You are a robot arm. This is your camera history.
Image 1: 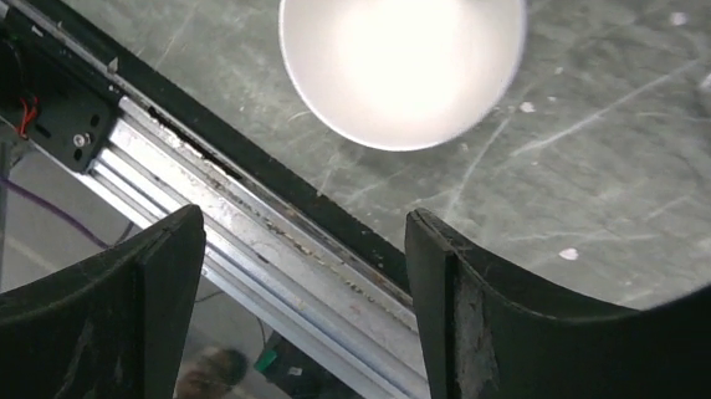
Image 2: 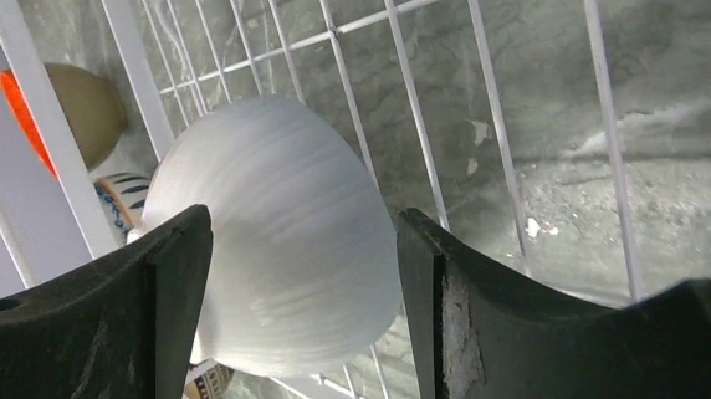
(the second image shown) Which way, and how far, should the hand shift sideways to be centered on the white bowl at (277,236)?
1.1 cm to the left.

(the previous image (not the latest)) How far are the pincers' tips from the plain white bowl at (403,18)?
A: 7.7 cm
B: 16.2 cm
B

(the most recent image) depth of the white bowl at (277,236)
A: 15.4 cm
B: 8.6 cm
A

